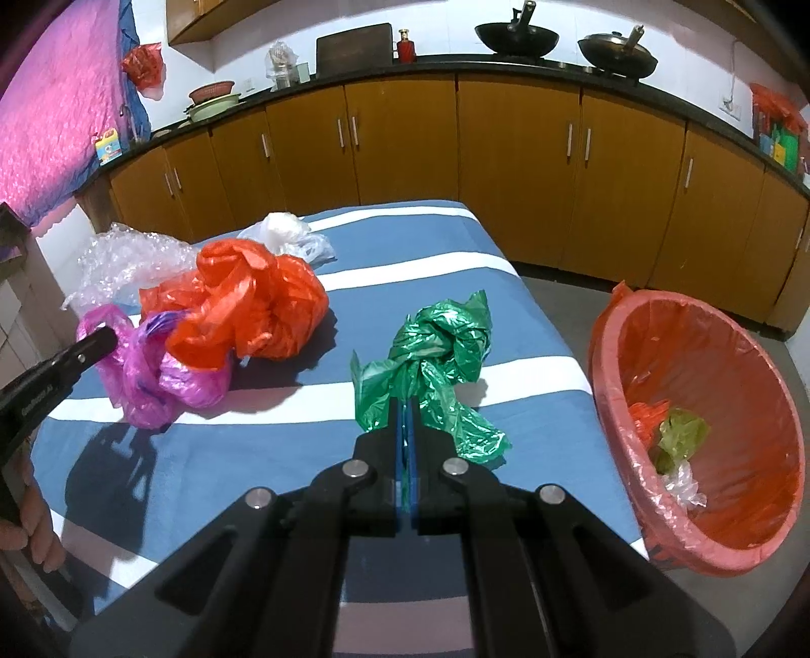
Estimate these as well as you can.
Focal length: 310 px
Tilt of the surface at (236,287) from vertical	54 degrees
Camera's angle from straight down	46 degrees
